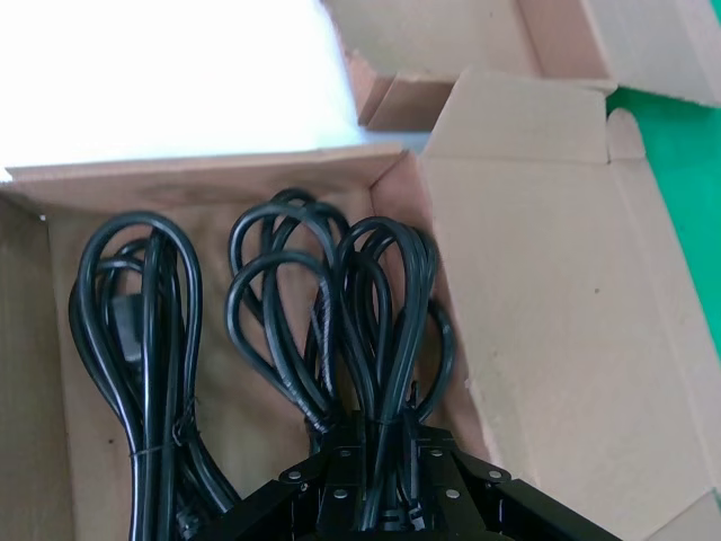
Looking through the camera, point (x=701, y=282) is about 13.0 in away.
Of point (x=312, y=353) and point (x=356, y=55), the one in front from the camera's view is point (x=312, y=353).
Point (x=312, y=353) and point (x=215, y=457) sit about 2.8 in from each other.
The distance from the camera to point (x=430, y=225) is 9.1 in.
Looking through the camera, point (x=25, y=112) is about 8.9 in away.
The distance from the camera to point (x=215, y=457) is 8.4 in.
The camera sees point (x=153, y=87) at a depth of 10.0 in.
The direct distance between point (x=25, y=112) and point (x=701, y=282) works out to 17.8 in.
